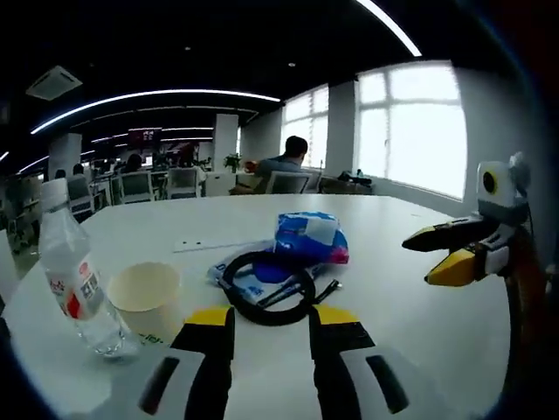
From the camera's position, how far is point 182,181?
2676mm

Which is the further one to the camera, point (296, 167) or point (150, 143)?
point (150, 143)

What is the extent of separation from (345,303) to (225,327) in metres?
0.211

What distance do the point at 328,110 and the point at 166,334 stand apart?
4.235 meters

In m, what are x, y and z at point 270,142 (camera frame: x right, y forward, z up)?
(-0.219, 5.610, 2.544)

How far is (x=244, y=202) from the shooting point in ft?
2.819

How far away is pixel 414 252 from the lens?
40.8 cm

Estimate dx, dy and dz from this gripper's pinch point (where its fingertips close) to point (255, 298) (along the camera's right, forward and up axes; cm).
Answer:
(-2.5, 10.0, -5.0)

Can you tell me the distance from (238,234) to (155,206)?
0.516 metres

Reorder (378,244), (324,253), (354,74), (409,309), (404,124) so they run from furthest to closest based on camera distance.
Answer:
1. (354,74)
2. (404,124)
3. (378,244)
4. (324,253)
5. (409,309)

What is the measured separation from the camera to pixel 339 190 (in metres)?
2.678

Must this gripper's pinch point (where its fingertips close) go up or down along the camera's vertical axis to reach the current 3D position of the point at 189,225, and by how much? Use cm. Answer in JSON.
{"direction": "up", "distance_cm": 3.7}

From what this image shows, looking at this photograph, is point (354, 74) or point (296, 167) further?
point (354, 74)

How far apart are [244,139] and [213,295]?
6.676m

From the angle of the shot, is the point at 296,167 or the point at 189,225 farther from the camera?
the point at 296,167

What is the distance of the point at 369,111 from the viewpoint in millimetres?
2469

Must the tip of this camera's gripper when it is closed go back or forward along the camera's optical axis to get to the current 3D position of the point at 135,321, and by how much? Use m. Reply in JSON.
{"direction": "back", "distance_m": 0.031}

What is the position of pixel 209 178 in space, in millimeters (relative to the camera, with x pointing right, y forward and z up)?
(-1253, 3196, 774)

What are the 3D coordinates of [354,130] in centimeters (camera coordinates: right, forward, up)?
(136.7, 279.6, 159.6)

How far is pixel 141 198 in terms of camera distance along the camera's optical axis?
6.852 ft

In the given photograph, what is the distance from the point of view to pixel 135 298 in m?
0.127

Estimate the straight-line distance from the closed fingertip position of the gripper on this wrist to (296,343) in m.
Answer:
0.102

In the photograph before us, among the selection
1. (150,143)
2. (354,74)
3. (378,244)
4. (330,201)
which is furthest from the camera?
(150,143)

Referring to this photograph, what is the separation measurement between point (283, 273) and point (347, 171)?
301.0cm

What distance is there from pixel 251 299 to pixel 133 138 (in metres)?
4.328

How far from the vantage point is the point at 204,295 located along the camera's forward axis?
239 mm

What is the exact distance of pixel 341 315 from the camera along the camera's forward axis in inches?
3.45
